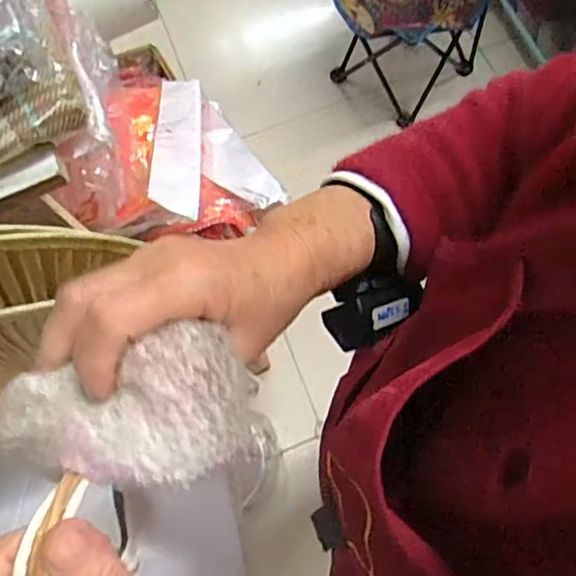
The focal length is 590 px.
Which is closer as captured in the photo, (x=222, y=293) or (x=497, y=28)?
(x=222, y=293)

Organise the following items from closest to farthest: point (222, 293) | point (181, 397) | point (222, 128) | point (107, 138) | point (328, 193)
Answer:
1. point (181, 397)
2. point (222, 293)
3. point (328, 193)
4. point (107, 138)
5. point (222, 128)

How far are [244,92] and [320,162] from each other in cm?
28.6

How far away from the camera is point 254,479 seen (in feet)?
3.93

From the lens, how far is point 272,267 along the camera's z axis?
30.5 centimetres

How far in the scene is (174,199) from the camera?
1.870 ft

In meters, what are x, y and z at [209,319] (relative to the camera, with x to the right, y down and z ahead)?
(-0.035, 0.014, 0.274)

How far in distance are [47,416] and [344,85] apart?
5.004 ft

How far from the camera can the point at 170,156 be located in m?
0.63

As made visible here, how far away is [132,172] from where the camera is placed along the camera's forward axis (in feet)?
2.29

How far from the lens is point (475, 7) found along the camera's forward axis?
1.32 m

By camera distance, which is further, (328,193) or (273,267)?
(328,193)

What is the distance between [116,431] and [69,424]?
2.0cm

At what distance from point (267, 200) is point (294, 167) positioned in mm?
1083

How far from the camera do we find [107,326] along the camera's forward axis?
248 mm

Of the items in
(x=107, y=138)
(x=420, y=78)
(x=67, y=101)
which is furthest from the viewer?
(x=420, y=78)

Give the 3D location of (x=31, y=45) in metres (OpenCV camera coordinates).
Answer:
(-0.180, -0.173, 0.432)

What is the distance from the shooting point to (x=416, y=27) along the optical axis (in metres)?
1.33

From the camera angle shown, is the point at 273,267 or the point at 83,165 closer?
the point at 273,267

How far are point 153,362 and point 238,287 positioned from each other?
0.06 metres

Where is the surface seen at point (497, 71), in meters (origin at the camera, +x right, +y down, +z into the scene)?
(0.633, -0.653, 1.709)

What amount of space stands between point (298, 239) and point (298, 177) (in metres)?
1.42

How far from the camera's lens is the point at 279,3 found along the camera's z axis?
2.34 metres
